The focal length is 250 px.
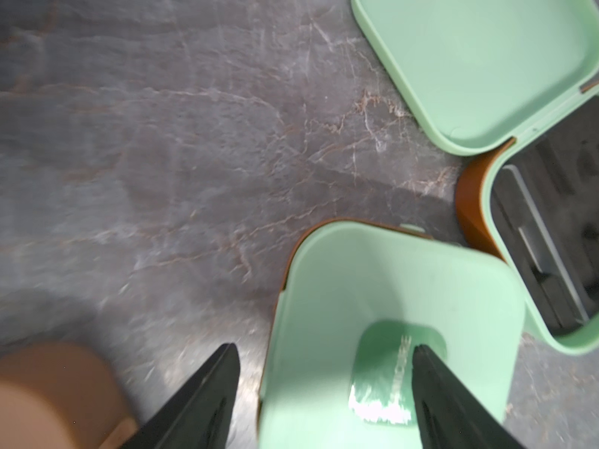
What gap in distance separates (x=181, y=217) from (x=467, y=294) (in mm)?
130

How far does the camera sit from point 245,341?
4.92 inches

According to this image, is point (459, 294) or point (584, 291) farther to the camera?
point (584, 291)

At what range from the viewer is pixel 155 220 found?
119 millimetres

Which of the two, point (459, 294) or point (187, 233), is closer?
point (459, 294)

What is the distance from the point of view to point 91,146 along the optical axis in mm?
116

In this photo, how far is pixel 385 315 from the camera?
0.326 ft

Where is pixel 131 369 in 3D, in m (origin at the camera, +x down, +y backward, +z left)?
(0.061, -0.123, 0.075)

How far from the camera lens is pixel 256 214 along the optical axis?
0.122 metres

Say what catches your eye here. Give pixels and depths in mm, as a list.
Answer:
- closed mint-green nail clipper case [388, 287]: 99 mm

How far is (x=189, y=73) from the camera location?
0.381 ft

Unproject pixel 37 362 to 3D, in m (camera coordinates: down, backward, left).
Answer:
(0.048, -0.105, 0.098)

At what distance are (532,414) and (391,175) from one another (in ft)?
0.517

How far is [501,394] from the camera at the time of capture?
10.5cm

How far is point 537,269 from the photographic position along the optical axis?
125mm

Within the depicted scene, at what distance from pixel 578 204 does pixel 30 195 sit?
26.6cm

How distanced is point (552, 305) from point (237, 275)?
0.168m
